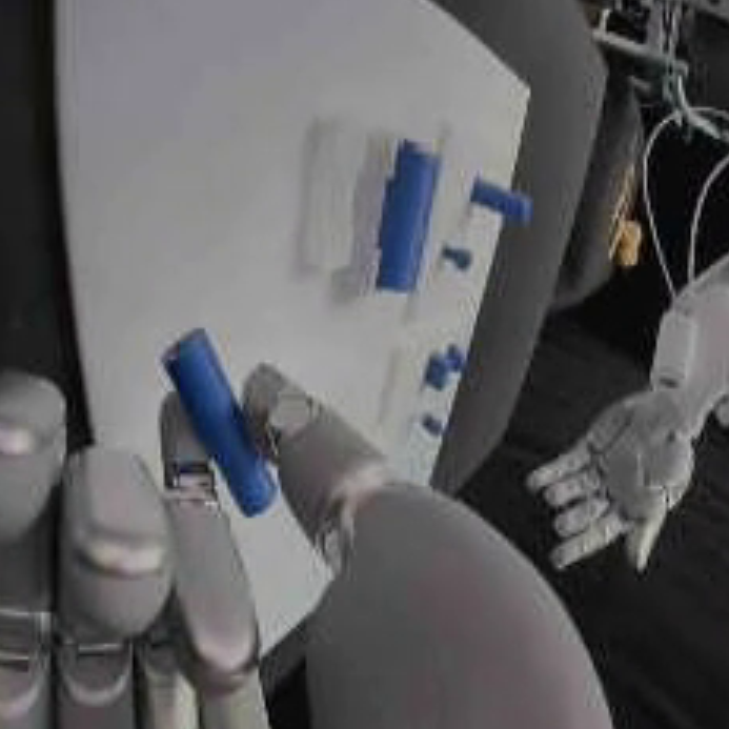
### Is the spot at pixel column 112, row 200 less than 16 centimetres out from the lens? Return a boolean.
true

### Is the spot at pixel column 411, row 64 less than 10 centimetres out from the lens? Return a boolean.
false

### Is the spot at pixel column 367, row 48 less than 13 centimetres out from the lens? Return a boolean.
false

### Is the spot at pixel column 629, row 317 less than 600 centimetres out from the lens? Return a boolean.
true

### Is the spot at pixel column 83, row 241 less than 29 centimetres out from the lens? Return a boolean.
true

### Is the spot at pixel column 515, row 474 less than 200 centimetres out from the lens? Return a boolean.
true

